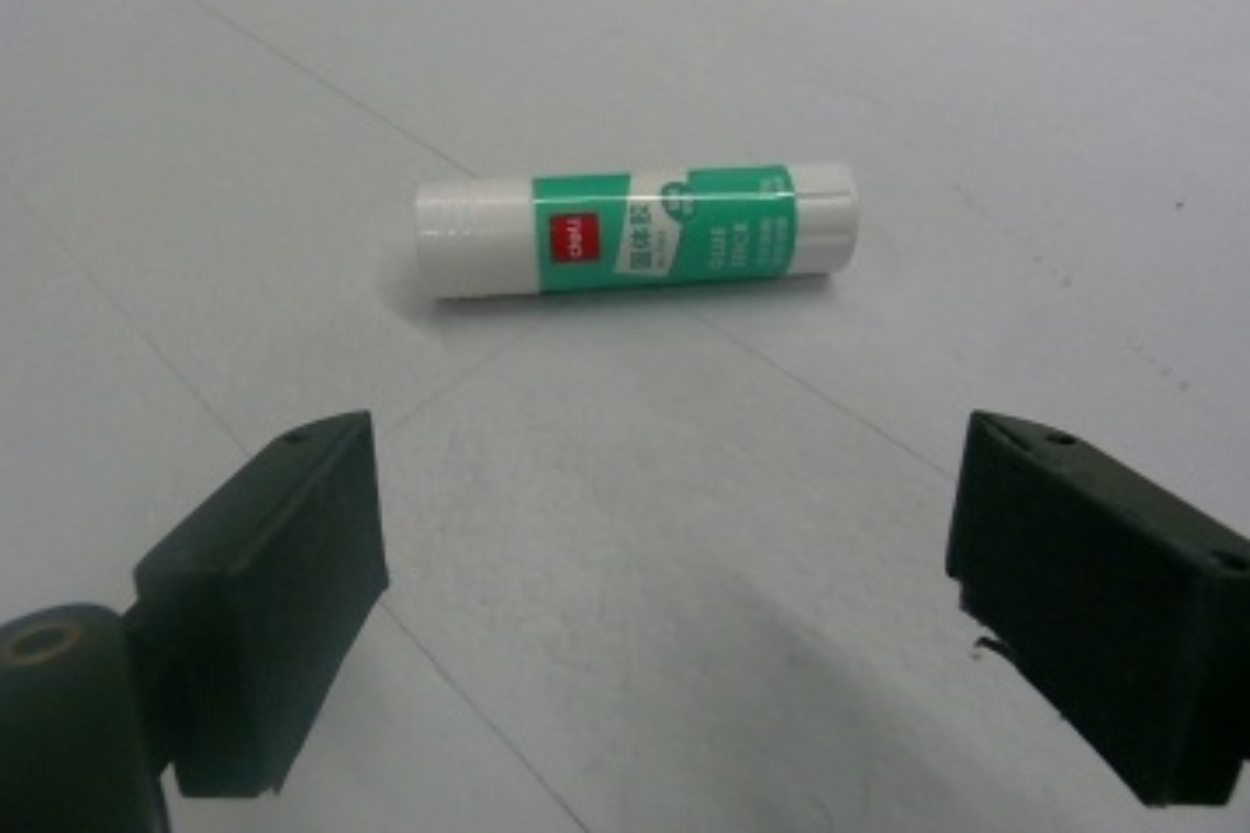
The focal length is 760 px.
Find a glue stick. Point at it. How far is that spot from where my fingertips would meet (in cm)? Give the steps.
Where the fingertips would meet: at (657, 470), depth: about 11.2 cm
Glue stick: at (705, 225), depth: about 16.4 cm
Forward = object depth - fingertip depth = 16.4 - 11.2 = 5.2 cm
Right of the fingertips: about 1.5 cm
Down from the fingertips: about -4.9 cm
Distance = sqrt(forward^2 + right^2 + down^2) = sqrt(5.2^2 + 1.5^2 + (-4.9)^2) = 7.3 cm
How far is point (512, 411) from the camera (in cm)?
15.9
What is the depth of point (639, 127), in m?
0.222
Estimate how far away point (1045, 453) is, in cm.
8.1
